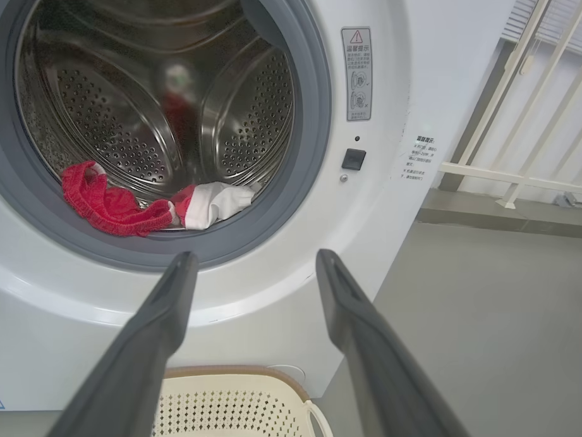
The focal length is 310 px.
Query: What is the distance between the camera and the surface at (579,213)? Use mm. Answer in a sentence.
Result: From the viewpoint of this photo, the surface at (579,213) is 1875 mm away.
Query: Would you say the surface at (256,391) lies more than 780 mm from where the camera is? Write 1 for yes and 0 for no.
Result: 0
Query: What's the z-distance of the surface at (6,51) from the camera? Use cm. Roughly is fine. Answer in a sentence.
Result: The surface at (6,51) sits 24 cm from the camera.
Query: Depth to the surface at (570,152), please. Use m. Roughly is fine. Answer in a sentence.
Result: From where the picture was taken, the surface at (570,152) is about 1.66 m away.
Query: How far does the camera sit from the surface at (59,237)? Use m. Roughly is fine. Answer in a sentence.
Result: Looking through the camera, the surface at (59,237) is about 0.30 m away.
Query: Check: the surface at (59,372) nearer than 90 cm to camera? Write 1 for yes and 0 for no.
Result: 1
